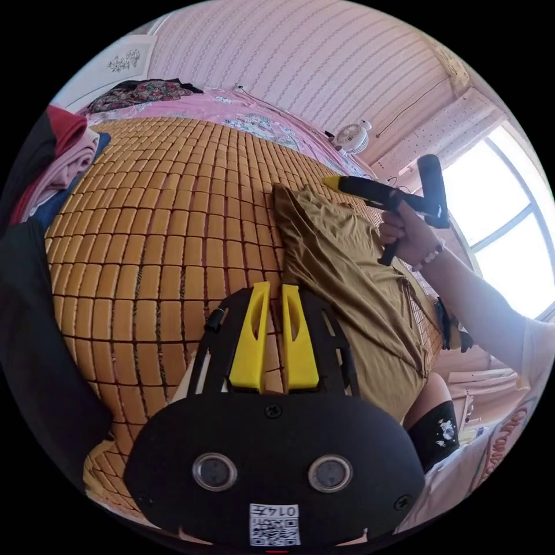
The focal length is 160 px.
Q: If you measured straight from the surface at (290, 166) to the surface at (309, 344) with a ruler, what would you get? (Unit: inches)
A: 18.0 inches
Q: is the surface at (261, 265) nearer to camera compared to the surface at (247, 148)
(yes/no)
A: yes
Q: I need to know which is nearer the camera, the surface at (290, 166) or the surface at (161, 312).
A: the surface at (161, 312)
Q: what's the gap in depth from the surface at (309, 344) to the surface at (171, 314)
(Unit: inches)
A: 2.5 inches
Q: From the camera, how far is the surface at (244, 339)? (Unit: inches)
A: 3.0 inches
